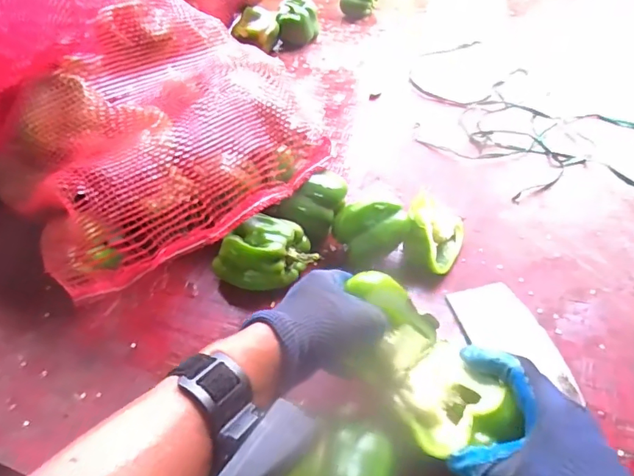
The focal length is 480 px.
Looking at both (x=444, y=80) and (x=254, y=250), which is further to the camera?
(x=444, y=80)

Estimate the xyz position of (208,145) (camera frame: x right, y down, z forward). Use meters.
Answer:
(-0.116, -0.099, 0.509)

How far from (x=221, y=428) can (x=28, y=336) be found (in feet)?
1.219

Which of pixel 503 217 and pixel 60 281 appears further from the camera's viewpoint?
pixel 503 217

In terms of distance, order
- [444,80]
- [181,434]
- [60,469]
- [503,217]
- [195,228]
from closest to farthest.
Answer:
1. [60,469]
2. [181,434]
3. [195,228]
4. [503,217]
5. [444,80]

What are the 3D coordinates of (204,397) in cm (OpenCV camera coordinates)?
(-6.7, 9.5, 28.6)

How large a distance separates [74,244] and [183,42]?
0.303 m

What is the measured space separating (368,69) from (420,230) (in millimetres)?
460

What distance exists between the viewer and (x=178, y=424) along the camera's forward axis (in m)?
0.276

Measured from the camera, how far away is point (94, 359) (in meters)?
0.518

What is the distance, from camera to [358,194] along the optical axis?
675 mm

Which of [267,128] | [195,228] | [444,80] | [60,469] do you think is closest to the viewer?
[60,469]

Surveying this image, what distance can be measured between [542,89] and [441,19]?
0.375 meters

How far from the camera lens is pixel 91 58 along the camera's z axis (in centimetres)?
53.4

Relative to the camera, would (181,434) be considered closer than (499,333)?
Yes

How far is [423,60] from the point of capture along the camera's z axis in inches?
34.95

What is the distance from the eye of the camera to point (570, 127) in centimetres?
72.5

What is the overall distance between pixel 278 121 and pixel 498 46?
0.527 metres

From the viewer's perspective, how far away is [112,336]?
53.5cm

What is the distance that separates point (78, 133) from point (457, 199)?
0.473 meters

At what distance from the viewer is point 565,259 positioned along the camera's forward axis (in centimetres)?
57.1

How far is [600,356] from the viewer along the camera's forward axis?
489 mm

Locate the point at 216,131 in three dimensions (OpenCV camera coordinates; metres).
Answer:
(-0.110, -0.117, 0.522)
